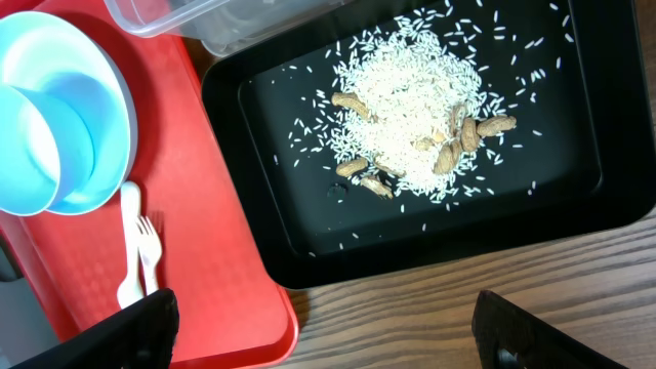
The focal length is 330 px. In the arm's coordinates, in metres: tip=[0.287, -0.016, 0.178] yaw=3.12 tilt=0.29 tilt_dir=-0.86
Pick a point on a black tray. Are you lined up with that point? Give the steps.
Black tray: pixel (588, 162)
Going straight down, the gripper lands at: (369, 180)
Offset right in the picture ≈ 0.154 m
Offset up in the picture ≈ 0.021 m
Picture right, in the arm's axes = (cos(yaw), sin(yaw)) = (cos(3.12), sin(3.12)) = (-1.000, 0.022)
Picture up, in the arm's axes = (-sin(yaw), cos(yaw)) = (-0.022, -1.000)
Move = offset right × picture right + offset up × picture up = 0.154 × (-1.000, 0.022) + 0.021 × (-0.022, -1.000) = (-0.154, -0.018) m
New position = tip + move = (0.287, -0.016) + (-0.154, -0.018) = (0.133, -0.034) m
Distance to move = √((-0.154)² + (-0.018)²) = 0.155 m
Lined up (within 0.02 m)? 0.155 ≥ 0.02, so no
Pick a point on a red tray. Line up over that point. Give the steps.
Red tray: pixel (238, 333)
Going straight down, the gripper lands at: (369, 180)
Offset right in the picture ≈ -0.126 m
Offset up in the picture ≈ -0.167 m
Picture right, in the arm's axes = (cos(yaw), sin(yaw)) = (cos(3.12), sin(3.12)) = (-1.000, 0.022)
Picture up, in the arm's axes = (-sin(yaw), cos(yaw)) = (-0.022, -1.000)
Move = offset right × picture right + offset up × picture up = -0.126 × (-1.000, 0.022) + (-0.167) × (-0.022, -1.000) = (0.130, 0.164) m
New position = tip + move = (0.287, -0.016) + (0.130, 0.164) = (0.417, 0.148) m
Distance to move = √(0.130² + 0.164²) = 0.209 m
Lined up to begin with (within 0.02 m)? 0.209 ≥ 0.02, so no
